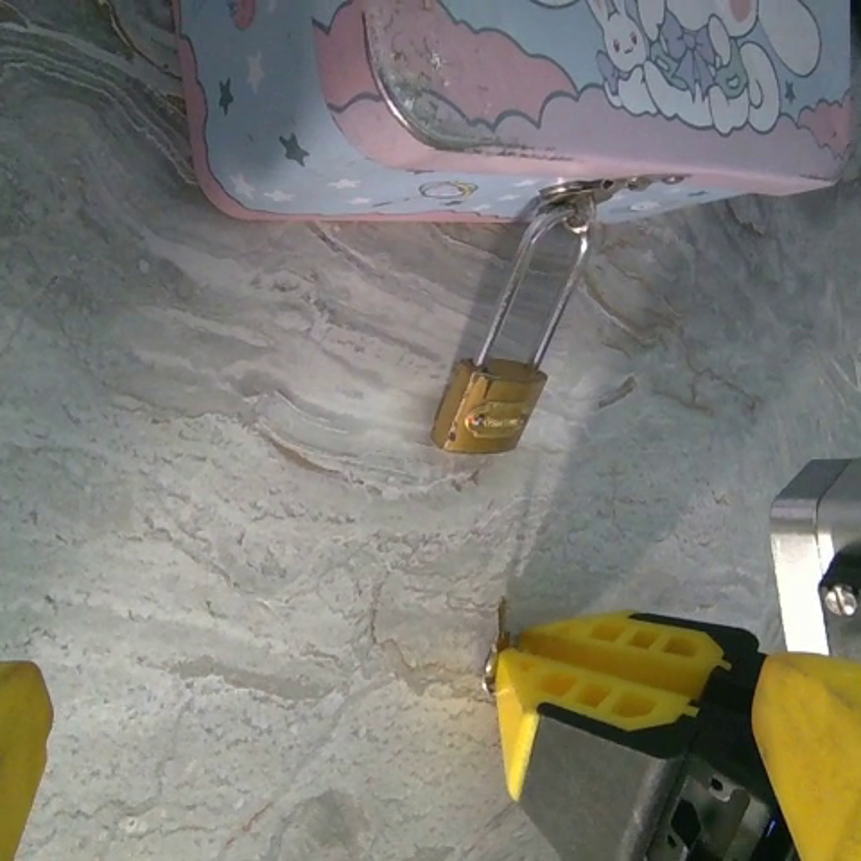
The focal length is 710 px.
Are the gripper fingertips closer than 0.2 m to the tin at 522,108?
Yes.
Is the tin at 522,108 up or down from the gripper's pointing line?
Up.
